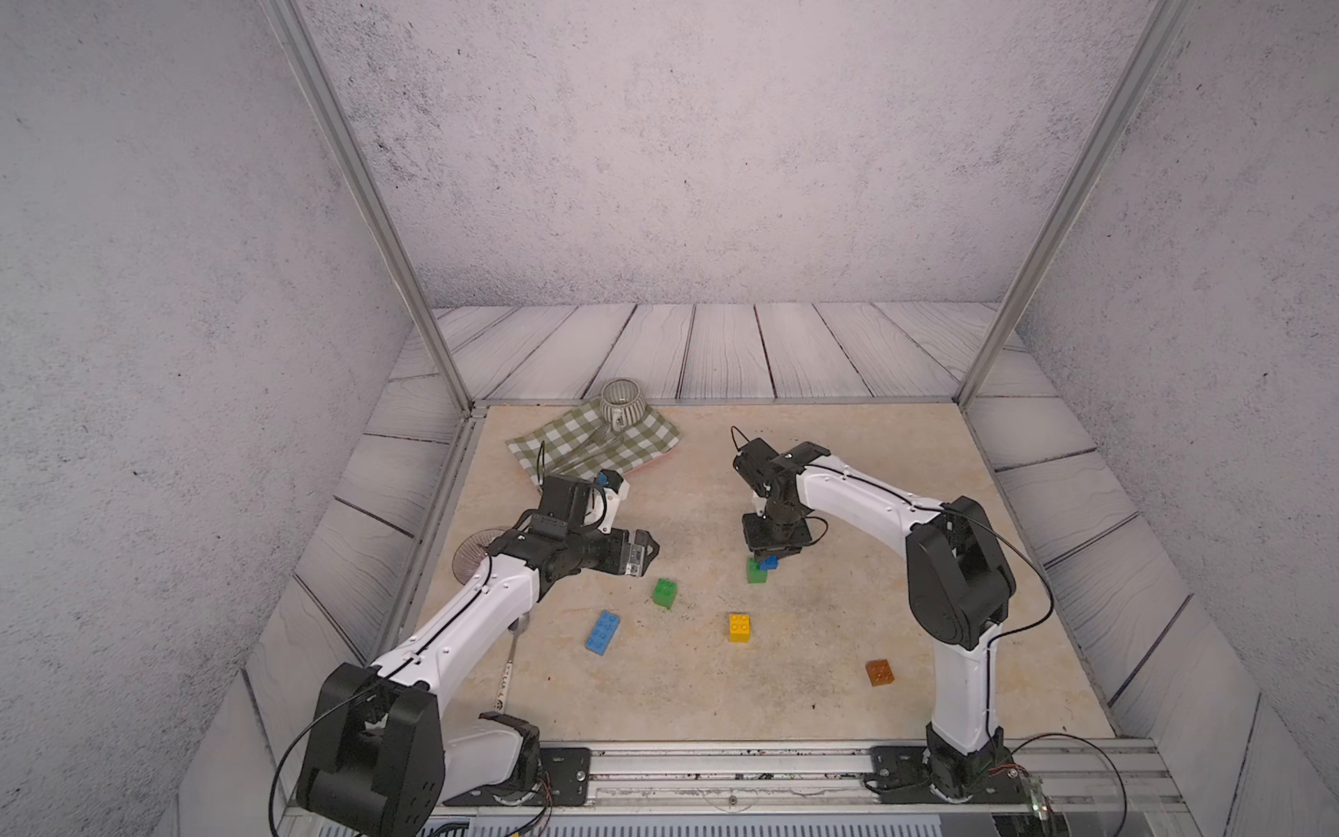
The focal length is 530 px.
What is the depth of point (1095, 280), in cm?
87.0
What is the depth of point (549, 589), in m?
0.63
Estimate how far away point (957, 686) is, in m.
0.59
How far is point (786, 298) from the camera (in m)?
1.08
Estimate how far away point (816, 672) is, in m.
0.84
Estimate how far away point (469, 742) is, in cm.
54.9
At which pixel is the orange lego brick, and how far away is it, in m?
(879, 672), 0.827 m
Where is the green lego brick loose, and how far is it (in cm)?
(664, 591), 90.0 cm
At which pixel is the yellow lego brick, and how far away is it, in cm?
(739, 625), 85.5 cm
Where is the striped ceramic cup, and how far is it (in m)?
(623, 405), 1.131 m
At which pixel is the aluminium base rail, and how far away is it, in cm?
(1098, 787), 74.2 cm
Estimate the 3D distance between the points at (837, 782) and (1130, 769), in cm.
42.0
